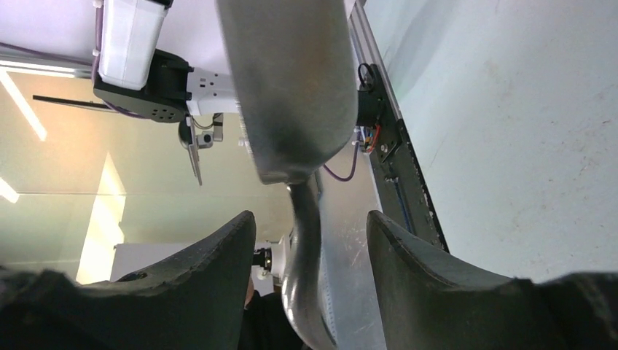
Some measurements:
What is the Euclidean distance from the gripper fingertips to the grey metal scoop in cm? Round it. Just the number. 8
